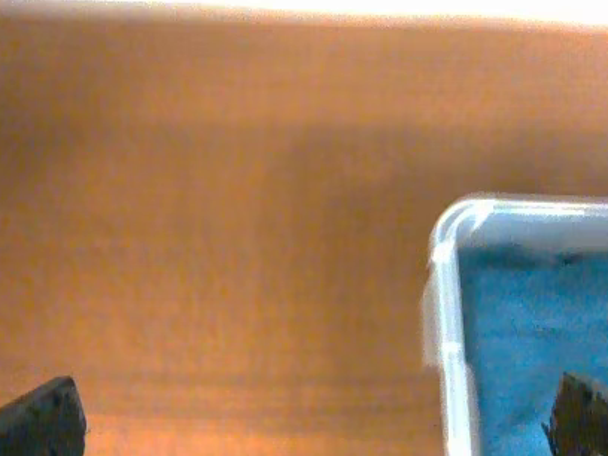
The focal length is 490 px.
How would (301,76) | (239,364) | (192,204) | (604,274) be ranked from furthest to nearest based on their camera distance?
1. (301,76)
2. (192,204)
3. (239,364)
4. (604,274)

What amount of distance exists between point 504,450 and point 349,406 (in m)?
0.147

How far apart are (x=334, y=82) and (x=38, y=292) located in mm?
315

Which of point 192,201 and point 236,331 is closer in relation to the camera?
point 236,331

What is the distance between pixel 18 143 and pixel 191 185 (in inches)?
6.48

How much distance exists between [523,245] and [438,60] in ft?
0.815

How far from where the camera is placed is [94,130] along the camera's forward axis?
44.5 centimetres

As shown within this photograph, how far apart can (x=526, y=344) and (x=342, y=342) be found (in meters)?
0.159

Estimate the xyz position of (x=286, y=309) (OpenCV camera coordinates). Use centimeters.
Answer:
(-1.3, 6.5, 39.1)

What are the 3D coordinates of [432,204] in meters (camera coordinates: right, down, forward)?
(0.112, -0.020, 0.415)

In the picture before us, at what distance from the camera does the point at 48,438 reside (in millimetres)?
85

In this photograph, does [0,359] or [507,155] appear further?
[507,155]

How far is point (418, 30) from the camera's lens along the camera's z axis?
1.540 ft

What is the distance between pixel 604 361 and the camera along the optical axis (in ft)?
0.817

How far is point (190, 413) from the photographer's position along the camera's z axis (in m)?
0.369

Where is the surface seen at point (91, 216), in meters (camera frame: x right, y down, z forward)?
(-0.181, -0.010, 0.420)

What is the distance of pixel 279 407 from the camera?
0.369 meters

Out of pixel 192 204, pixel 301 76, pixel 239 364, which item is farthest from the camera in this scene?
pixel 301 76

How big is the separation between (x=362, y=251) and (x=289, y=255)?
0.200 ft

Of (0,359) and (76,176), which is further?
(76,176)

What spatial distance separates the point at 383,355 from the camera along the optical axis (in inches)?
14.90

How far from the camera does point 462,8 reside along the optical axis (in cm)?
47.6

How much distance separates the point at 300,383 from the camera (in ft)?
1.226
